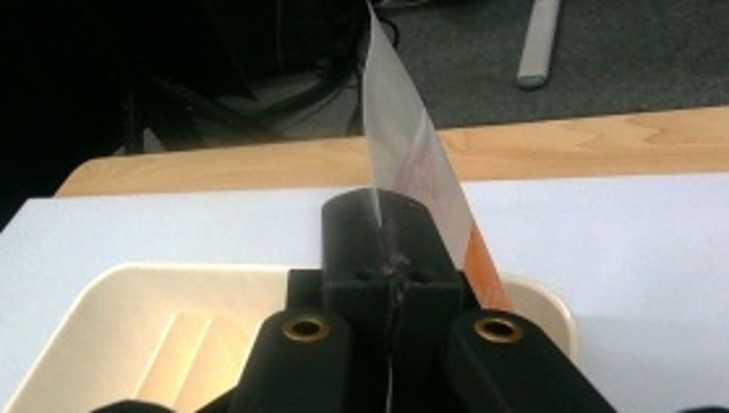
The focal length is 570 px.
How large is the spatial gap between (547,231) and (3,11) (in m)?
1.271

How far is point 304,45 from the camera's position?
66.38 inches

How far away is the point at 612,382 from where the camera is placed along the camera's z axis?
27.1 centimetres

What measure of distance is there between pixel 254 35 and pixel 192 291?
151.2cm

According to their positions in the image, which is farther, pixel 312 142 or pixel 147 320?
pixel 312 142

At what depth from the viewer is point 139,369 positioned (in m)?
0.294

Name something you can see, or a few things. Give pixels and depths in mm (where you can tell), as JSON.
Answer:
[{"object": "tub", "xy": [74, 343], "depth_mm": 272}, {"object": "packet", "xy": [401, 124]}]

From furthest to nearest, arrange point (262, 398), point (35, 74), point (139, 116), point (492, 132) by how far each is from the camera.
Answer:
point (139, 116), point (35, 74), point (492, 132), point (262, 398)

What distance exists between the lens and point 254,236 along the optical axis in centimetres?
41.7

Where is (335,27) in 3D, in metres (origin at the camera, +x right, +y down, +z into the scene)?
(-0.088, -0.528, 1.681)

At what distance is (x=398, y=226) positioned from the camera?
96mm

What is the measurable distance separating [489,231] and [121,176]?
386mm

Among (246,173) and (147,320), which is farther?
(246,173)

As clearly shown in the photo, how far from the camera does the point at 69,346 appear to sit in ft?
0.887

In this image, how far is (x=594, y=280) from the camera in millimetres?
308

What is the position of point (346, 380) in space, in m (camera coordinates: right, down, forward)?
(-0.002, 0.020, 0.064)

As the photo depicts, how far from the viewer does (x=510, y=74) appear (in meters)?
1.499

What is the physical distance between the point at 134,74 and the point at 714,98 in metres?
1.345
